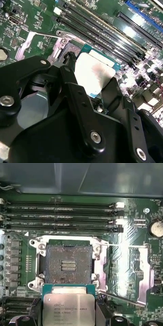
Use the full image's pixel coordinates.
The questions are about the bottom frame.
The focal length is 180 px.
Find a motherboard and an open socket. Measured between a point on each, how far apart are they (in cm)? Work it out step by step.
Motherboard: pixel (131, 260), depth ~ 23.3 cm
Open socket: pixel (67, 265), depth ~ 23.2 cm
Offset across the image ~ 8.4 cm
Depth offset = 23.3 - 23.2 = 0.1 cm
Straight-line distance = sqrt(offset across the image**2 + depth offset**2) = sqrt(8.4**2 + 0.1**2) = 8.4 cm
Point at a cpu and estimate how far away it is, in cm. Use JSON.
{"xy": [68, 315], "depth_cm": 14.6}
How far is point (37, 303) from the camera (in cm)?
14.0
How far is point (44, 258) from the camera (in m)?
0.23
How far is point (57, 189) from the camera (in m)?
0.22
